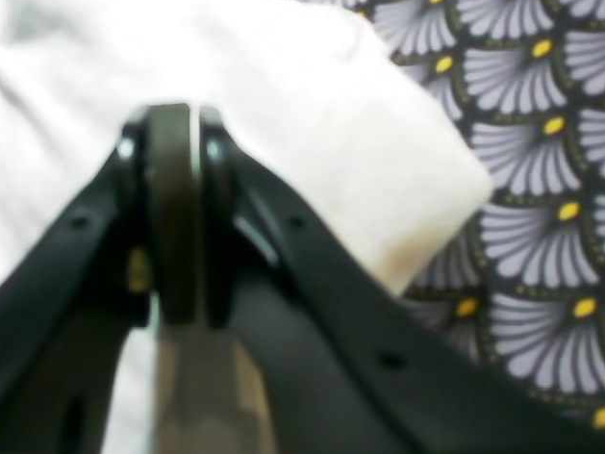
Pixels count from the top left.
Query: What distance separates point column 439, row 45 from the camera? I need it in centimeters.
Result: 18.5cm from the camera.
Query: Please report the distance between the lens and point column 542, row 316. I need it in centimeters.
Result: 15.9cm from the camera.
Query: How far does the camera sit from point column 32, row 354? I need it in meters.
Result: It's 0.056m away.
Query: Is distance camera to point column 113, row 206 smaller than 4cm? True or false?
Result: false
